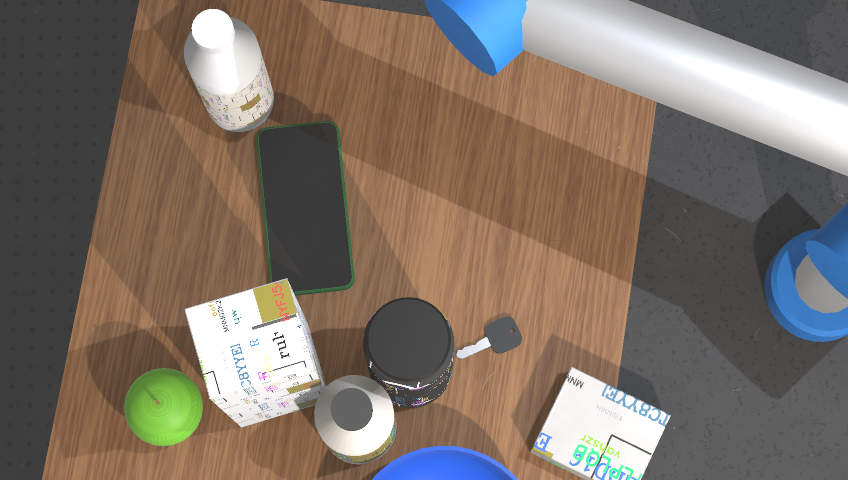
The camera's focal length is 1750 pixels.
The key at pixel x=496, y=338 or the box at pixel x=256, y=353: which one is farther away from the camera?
the key
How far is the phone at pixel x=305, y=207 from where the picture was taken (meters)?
approx. 1.42 m
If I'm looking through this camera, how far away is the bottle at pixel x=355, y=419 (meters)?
approx. 1.25 m
